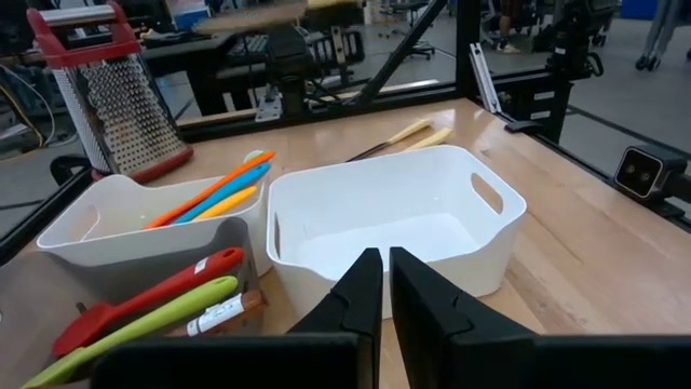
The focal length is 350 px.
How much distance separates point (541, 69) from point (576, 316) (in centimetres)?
67.9

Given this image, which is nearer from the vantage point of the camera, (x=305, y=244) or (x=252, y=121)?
(x=305, y=244)

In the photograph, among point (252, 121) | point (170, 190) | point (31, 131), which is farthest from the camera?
point (31, 131)

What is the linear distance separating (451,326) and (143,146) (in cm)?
63.3

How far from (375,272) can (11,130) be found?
5.210 m

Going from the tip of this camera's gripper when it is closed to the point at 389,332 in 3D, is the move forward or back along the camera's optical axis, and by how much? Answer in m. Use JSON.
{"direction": "forward", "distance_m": 0.161}

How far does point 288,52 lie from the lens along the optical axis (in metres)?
0.658

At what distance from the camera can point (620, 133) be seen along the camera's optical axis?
257.3 centimetres

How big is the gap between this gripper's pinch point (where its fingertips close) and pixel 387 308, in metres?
0.177

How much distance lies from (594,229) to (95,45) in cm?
67.0

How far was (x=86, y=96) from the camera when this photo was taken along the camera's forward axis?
19.72 inches

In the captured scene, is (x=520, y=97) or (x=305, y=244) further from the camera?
(x=520, y=97)

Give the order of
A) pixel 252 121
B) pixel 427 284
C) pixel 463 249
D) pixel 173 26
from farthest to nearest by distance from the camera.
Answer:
1. pixel 173 26
2. pixel 252 121
3. pixel 463 249
4. pixel 427 284

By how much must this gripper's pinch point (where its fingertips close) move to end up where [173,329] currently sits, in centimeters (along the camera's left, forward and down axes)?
(12.0, 10.8, 6.3)

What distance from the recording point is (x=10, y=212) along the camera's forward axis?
2.638 meters

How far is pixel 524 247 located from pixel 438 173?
109mm

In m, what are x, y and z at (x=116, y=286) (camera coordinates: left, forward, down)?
(0.206, 0.306, 0.078)

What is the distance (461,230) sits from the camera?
36.3 centimetres

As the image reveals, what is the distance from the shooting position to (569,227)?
0.349m

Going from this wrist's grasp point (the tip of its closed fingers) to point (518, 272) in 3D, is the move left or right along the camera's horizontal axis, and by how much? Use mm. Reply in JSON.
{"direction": "right", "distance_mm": 140}

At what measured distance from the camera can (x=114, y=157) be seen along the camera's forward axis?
0.547 meters

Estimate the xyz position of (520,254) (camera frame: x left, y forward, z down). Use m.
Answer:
(-0.161, 0.325, 0.052)

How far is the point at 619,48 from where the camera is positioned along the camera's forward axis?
4514mm

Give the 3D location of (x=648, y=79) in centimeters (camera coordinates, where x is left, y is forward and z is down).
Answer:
(-297.9, 343.6, -117.9)

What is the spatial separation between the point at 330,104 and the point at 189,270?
55.7cm

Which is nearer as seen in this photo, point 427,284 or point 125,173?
point 427,284

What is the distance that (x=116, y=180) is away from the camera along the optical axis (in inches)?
15.61
